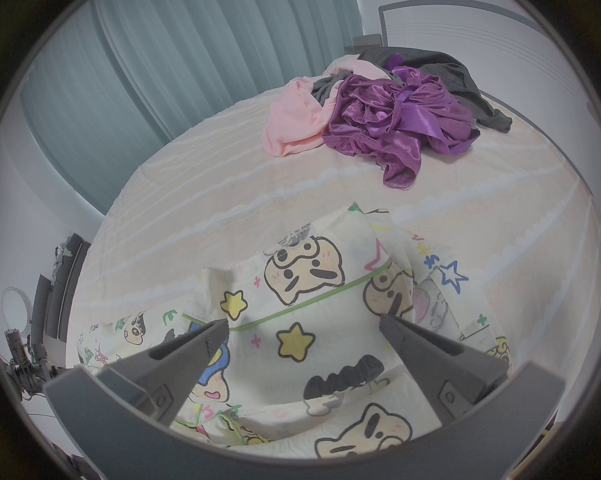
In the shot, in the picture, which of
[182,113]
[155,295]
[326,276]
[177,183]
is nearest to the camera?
[326,276]

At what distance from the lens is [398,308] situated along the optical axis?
80 millimetres

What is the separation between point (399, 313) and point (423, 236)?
0.242 feet

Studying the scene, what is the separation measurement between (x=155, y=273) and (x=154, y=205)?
221 millimetres

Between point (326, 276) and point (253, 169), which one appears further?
point (253, 169)

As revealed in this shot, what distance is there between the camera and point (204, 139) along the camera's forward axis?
0.450m

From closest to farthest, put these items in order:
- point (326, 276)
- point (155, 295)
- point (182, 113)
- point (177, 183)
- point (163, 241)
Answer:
point (326, 276) → point (155, 295) → point (163, 241) → point (177, 183) → point (182, 113)

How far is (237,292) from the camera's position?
11.4cm

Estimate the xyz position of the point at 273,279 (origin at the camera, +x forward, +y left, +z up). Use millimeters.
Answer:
(108, 18, -27)

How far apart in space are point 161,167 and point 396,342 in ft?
2.550

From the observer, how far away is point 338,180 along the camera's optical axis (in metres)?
0.168

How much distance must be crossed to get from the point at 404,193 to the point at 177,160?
617 mm

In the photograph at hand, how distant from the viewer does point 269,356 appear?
85 mm

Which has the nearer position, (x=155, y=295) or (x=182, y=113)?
(x=155, y=295)

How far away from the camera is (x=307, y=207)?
158 millimetres

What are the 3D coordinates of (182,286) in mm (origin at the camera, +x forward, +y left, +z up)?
(148, 127, -50)

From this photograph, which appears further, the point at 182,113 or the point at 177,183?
the point at 182,113

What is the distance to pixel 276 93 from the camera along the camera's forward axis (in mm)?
572

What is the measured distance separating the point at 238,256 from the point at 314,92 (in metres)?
0.282

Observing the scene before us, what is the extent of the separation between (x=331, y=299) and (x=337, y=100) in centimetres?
23.1

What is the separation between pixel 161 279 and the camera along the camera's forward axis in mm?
162

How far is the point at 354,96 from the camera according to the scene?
16.3 centimetres

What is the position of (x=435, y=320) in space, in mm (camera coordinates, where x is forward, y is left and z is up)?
(85, -94, -55)
